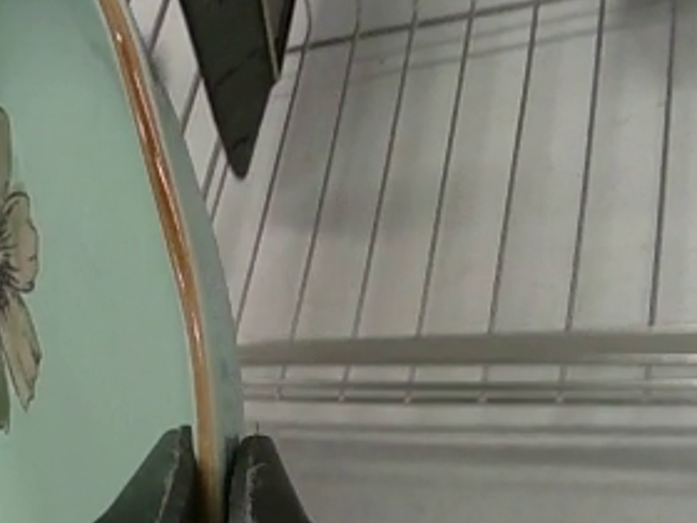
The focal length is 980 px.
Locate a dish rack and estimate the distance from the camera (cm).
column 558, row 344, 28.1 cm
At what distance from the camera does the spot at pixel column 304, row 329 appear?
46.2 cm
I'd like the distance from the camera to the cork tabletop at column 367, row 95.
cork tabletop not found
